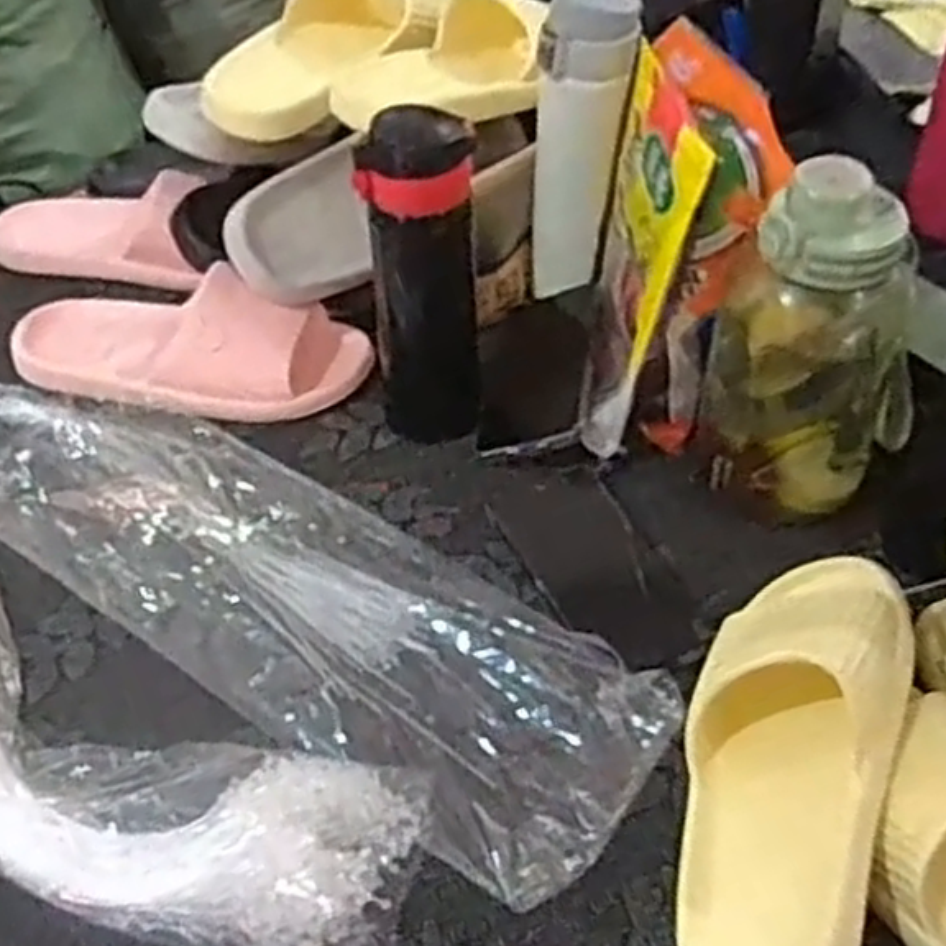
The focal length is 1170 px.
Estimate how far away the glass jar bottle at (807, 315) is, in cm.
68.2
